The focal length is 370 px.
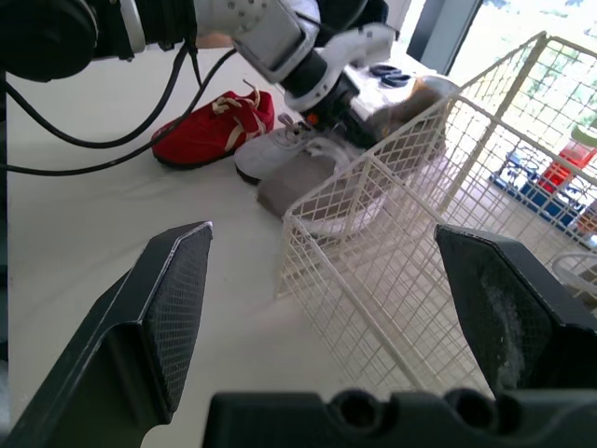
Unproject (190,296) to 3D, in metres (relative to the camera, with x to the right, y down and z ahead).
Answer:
(-0.025, 0.016, 0.082)

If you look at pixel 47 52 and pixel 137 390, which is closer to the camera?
pixel 137 390

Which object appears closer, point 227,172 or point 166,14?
point 166,14

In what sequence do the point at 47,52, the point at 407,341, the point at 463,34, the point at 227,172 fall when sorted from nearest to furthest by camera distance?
the point at 47,52
the point at 407,341
the point at 227,172
the point at 463,34

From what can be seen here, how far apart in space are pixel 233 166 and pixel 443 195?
0.251 meters

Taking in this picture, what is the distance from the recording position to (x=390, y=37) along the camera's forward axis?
39.2 cm

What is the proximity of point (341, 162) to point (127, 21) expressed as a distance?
0.705ft

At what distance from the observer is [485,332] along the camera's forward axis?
0.076 metres

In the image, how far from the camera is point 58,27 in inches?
8.61

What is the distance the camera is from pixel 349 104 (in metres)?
0.376

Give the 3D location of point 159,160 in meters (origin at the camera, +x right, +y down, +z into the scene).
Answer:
(-0.157, -0.071, 0.404)

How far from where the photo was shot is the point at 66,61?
0.234 m

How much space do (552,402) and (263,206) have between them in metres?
0.365

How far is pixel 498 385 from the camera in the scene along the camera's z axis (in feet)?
0.233

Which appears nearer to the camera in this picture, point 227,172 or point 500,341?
point 500,341

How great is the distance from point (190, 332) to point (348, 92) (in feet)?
1.109

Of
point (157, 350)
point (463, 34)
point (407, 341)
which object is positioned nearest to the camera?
point (157, 350)

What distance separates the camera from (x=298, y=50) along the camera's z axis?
0.324 meters

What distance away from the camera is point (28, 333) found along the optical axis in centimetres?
26.4

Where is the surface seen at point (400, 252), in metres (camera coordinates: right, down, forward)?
(0.104, 0.030, 0.379)

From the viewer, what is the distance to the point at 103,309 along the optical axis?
61 millimetres

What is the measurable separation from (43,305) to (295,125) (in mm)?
300

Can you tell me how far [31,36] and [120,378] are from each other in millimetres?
246
